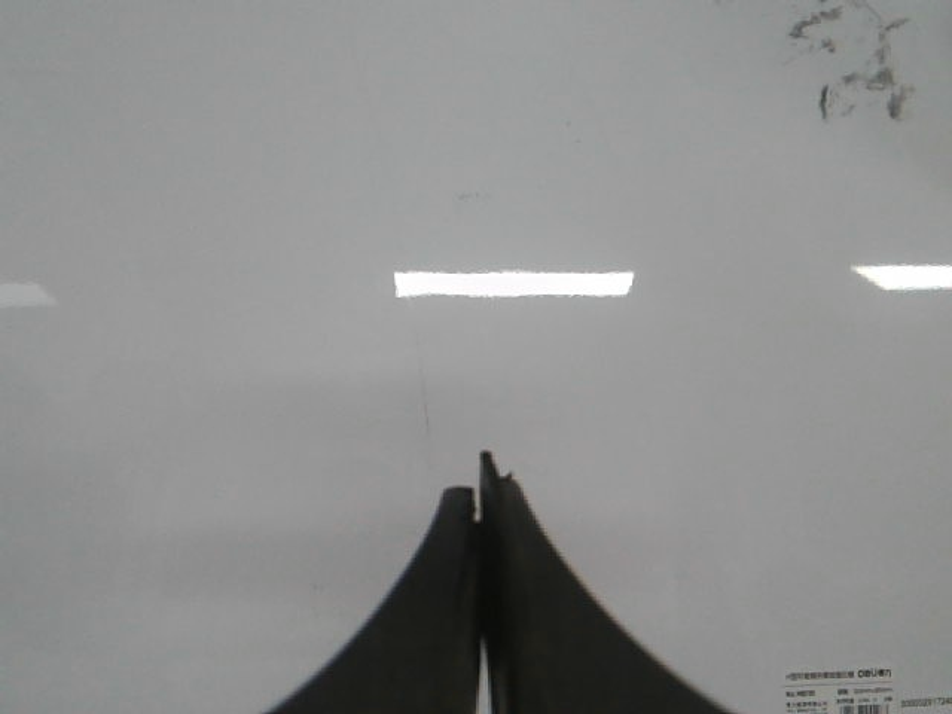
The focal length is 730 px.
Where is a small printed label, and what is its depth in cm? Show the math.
Position in the image: (862, 693)
Opposite edges: (784, 690), (894, 690)
Apparent size = 894 − 784 = 110 px
True size ≈ 5.5 cm
Depth = focal length × true size ÷ apparent size = 730 × 5.5 ÷ 110 = 36.5 cm
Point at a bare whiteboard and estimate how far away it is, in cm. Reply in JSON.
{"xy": [223, 177], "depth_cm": 31.8}
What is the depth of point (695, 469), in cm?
33.2
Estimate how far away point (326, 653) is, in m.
0.329
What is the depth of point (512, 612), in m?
0.078
